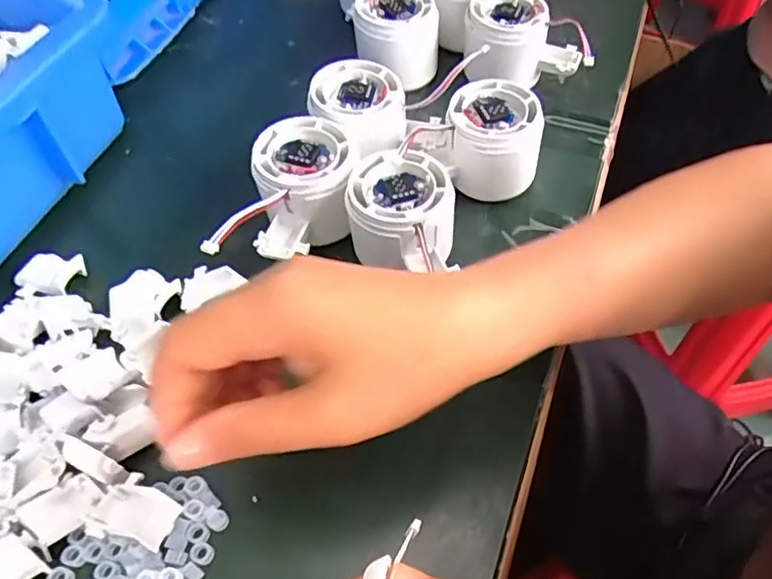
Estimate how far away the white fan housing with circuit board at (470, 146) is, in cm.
36.2
